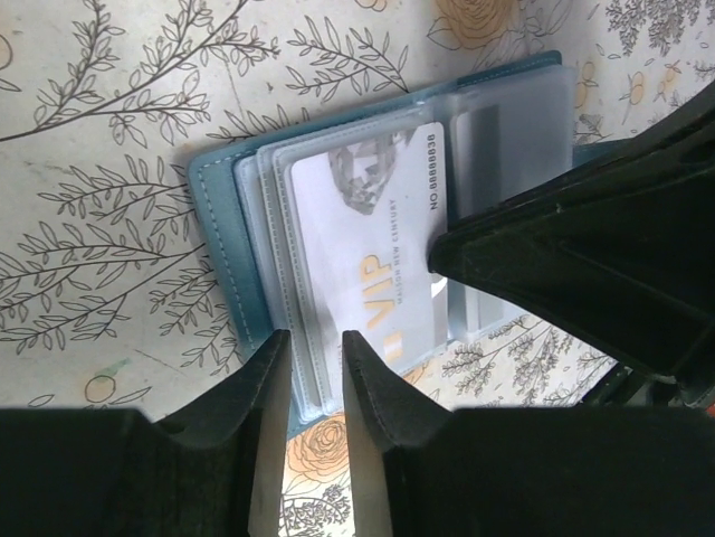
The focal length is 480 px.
closest to lens, point (202, 231) or point (417, 180) ... point (202, 231)
closest to lens, point (5, 234) or point (659, 115) ... point (5, 234)
closest to lens, point (370, 323) or point (274, 501) ... point (274, 501)
distance from point (274, 501) to point (202, 231) ... 75 mm
camera-to-point (154, 479) distance ... 39 mm
3D distance between point (659, 115) and point (370, 323) ... 206 mm
